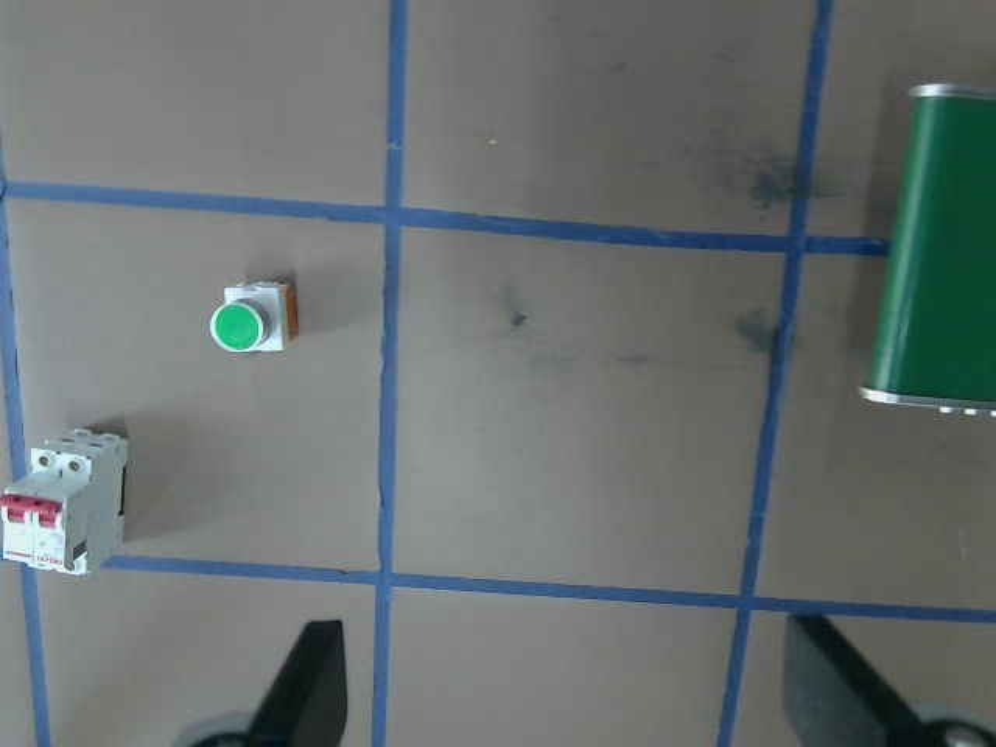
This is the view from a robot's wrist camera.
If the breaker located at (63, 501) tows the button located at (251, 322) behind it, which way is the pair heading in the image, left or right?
left
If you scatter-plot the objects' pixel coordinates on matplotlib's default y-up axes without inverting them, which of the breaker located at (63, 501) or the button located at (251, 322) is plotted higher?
the breaker
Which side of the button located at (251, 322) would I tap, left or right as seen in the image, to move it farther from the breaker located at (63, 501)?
left
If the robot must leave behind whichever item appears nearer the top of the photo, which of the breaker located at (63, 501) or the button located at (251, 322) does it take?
the breaker
